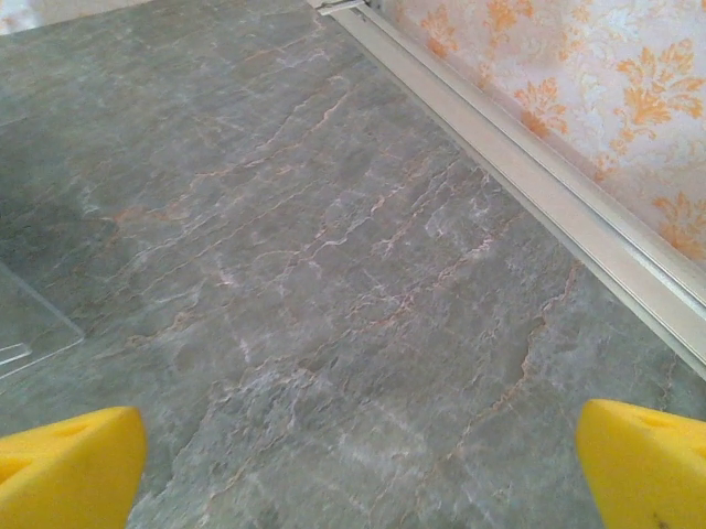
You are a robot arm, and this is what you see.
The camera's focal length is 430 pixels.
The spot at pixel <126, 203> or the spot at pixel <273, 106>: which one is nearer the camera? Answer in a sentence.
The spot at pixel <126, 203> is closest.
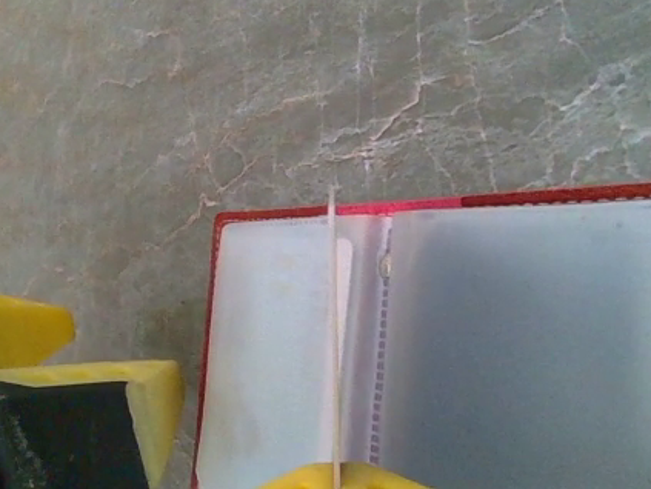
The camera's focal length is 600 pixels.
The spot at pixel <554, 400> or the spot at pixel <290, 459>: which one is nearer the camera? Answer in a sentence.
The spot at pixel <554, 400> is closest.
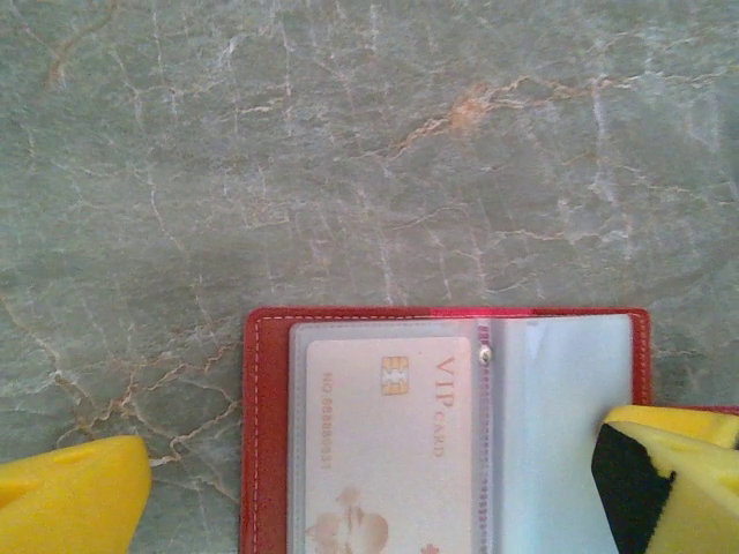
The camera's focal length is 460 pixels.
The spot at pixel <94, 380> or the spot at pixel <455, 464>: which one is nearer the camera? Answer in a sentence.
The spot at pixel <94, 380> is closest.
